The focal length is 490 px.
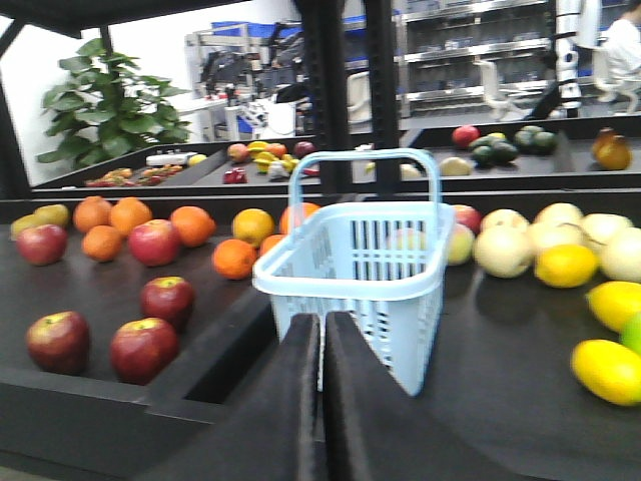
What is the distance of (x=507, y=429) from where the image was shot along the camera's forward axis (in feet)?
1.578

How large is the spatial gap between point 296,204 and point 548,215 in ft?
1.557

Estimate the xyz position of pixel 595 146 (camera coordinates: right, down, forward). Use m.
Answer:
(0.740, -0.212, 1.331)

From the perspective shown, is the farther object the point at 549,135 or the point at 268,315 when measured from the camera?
the point at 549,135

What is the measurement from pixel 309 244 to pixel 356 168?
1005mm

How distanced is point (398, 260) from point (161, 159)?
1.513m

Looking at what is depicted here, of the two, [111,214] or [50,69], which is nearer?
[111,214]

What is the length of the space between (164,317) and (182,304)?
3.0 cm

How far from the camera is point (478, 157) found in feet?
4.724

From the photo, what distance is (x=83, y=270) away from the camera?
1.043 metres

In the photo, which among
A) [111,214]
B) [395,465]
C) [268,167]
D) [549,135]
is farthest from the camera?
[268,167]

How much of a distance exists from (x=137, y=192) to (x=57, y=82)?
2.157 meters

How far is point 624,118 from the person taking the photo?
1.565 metres

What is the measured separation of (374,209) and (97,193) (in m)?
1.048

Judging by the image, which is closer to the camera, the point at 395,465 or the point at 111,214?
the point at 395,465

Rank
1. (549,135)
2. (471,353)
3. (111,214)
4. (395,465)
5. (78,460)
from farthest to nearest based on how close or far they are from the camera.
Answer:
(549,135), (111,214), (471,353), (78,460), (395,465)

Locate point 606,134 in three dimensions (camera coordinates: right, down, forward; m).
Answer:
(0.749, -0.238, 1.295)

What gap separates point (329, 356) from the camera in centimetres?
10.4

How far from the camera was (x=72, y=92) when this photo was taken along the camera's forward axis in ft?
9.564

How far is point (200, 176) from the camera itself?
1.800 m

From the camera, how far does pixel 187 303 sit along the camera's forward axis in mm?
721

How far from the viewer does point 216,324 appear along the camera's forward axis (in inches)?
23.98

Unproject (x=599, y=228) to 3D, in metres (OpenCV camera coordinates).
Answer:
(0.439, 0.004, 0.779)
